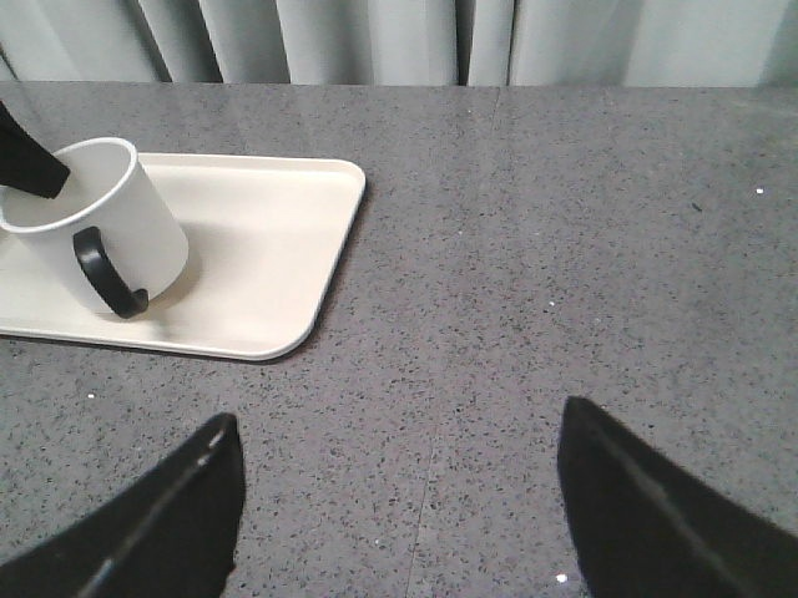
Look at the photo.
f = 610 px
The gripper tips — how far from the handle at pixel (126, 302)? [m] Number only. 0.307
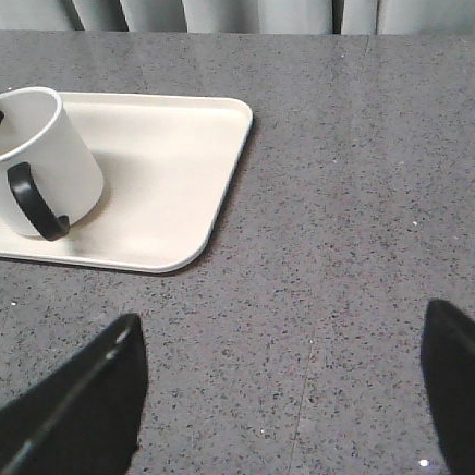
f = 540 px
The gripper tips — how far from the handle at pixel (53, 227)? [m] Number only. 0.310
